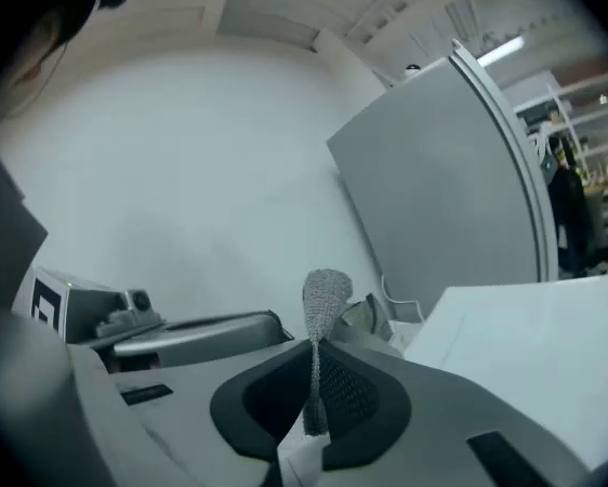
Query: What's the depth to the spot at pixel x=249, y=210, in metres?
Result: About 0.636 m
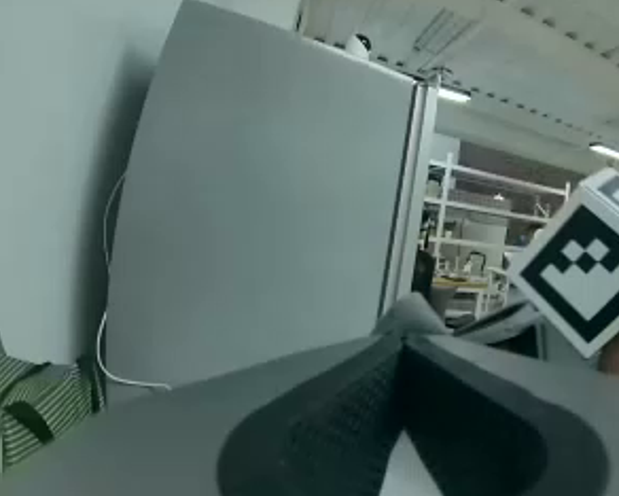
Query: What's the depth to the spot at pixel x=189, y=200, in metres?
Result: About 0.641 m
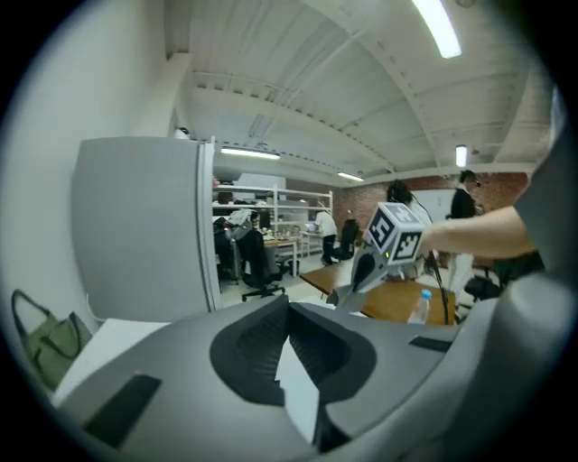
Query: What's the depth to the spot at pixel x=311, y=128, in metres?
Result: About 2.532 m
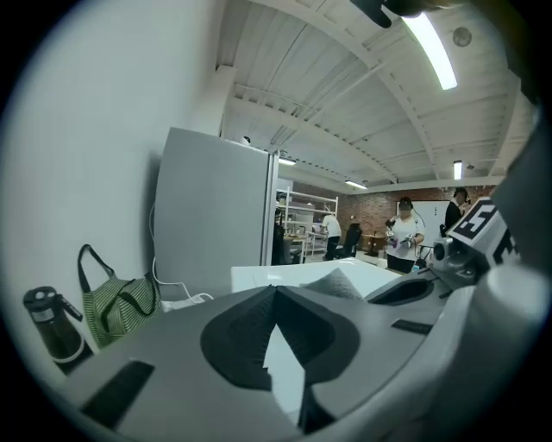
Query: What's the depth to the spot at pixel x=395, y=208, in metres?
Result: About 4.281 m
